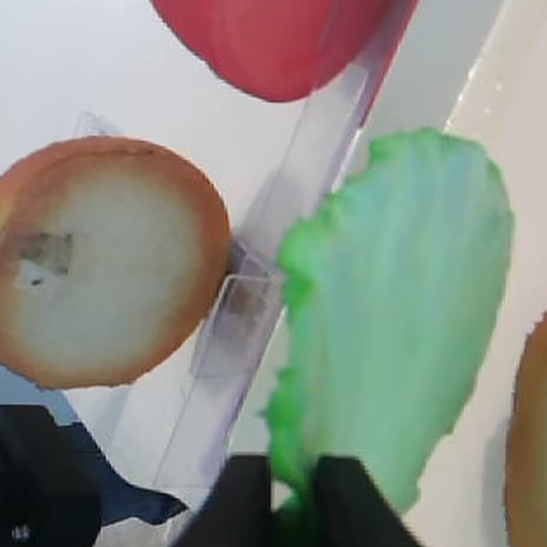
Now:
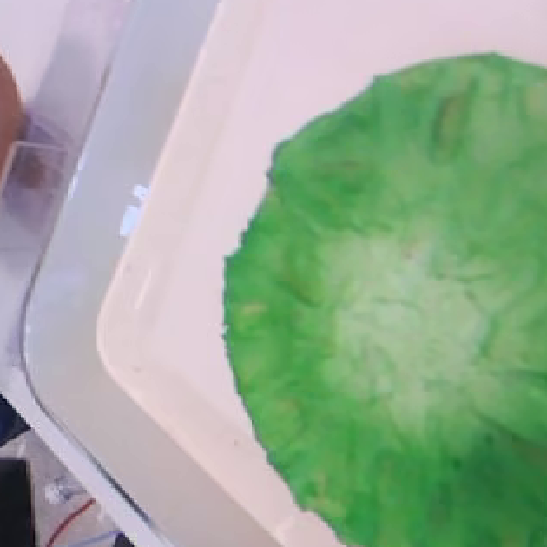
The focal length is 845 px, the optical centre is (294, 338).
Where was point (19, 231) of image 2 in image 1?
[224, 358]
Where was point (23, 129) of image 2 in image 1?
[234, 260]
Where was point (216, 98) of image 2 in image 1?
hidden
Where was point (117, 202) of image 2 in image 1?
hidden
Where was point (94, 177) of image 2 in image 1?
hidden
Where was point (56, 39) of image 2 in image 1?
[268, 171]
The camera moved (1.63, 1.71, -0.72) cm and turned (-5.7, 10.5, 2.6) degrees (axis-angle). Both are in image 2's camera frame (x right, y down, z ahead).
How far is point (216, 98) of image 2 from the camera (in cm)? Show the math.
In image 1: hidden, so can't triangulate
Depth ≈ 26.5 cm
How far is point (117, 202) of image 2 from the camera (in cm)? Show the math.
In image 1: hidden, so can't triangulate
Depth ≈ 28.3 cm
